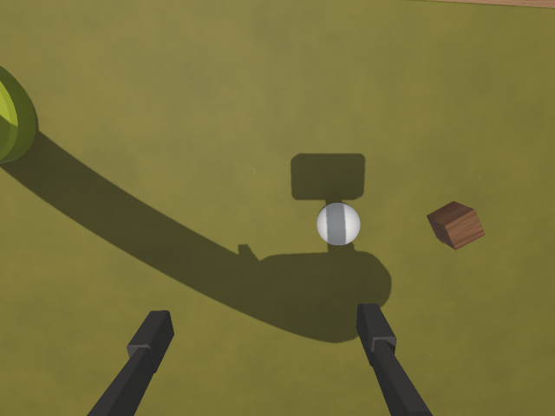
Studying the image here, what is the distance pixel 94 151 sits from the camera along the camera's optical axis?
23.4cm

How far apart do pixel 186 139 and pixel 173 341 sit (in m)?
0.232

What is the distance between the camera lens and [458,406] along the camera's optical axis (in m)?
0.344

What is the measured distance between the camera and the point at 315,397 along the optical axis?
1.089 feet

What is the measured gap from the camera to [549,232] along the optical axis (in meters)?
0.270

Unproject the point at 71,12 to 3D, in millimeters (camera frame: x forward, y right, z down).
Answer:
(202, -163, -154)

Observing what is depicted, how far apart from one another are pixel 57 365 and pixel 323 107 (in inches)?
16.45

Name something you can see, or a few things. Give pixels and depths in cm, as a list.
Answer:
- ball [338, 224]: 22.0 cm
- block [456, 224]: 23.3 cm

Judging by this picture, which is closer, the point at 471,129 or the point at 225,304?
the point at 471,129

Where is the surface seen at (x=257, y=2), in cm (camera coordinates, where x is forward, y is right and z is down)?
(20.3, -1.5, -16.4)

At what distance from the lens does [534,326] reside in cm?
30.7

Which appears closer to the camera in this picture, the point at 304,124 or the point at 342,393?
the point at 304,124

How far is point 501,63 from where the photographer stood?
221 millimetres

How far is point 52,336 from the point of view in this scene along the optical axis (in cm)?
29.3

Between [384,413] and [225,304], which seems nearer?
[225,304]

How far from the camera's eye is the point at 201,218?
0.256 m

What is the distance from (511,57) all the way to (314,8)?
174 millimetres

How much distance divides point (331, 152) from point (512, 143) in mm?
172
